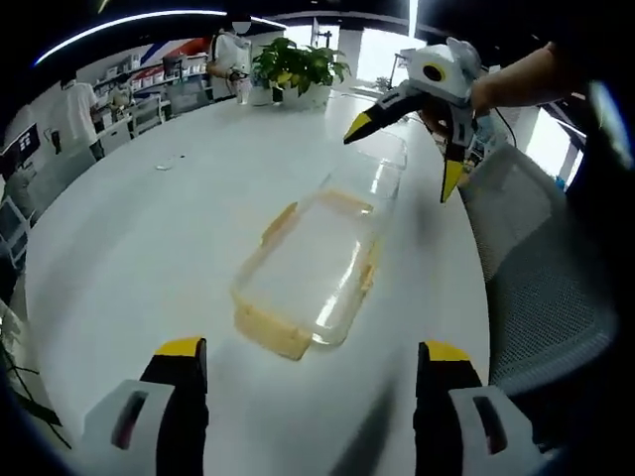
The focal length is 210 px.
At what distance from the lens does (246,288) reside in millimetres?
183

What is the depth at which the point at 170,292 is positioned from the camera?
0.17 metres

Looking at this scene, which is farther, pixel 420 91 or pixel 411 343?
pixel 420 91

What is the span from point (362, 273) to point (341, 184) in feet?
0.54

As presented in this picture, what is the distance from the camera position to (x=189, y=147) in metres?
0.42

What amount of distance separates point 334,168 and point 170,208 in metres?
0.28

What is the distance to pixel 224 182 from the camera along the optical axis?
0.30 meters

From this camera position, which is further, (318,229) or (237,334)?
(318,229)

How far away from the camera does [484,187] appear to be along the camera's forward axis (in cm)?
31.0

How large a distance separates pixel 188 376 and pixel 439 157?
2.219 feet

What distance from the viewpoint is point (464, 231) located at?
266 mm

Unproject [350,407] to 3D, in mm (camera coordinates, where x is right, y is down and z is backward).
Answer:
(26, 119, -119)

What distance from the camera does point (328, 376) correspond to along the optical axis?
136mm

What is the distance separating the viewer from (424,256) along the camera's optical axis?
0.739ft

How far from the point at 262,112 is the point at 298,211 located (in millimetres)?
644

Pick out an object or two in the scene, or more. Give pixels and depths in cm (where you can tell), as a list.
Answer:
- clear plastic food container [308, 273]
- white round table [119, 228]
- potted plant [293, 69]: 56.6 cm

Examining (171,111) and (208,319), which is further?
(171,111)

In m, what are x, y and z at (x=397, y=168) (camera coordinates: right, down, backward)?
(0.168, -0.157, -0.385)
